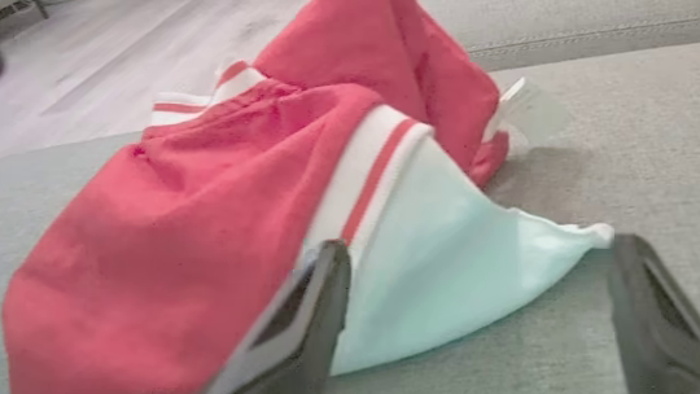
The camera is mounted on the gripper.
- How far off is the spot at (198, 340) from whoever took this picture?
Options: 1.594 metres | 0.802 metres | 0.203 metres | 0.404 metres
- 0.203 metres
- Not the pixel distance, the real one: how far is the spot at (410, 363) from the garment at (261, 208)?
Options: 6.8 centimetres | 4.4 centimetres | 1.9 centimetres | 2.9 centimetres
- 6.8 centimetres
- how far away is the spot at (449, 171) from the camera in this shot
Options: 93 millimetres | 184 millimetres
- 184 millimetres
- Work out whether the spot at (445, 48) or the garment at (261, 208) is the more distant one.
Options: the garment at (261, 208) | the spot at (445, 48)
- the spot at (445, 48)
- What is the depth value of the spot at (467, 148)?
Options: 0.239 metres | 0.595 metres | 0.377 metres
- 0.239 metres
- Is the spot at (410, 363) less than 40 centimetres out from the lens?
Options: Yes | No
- Yes
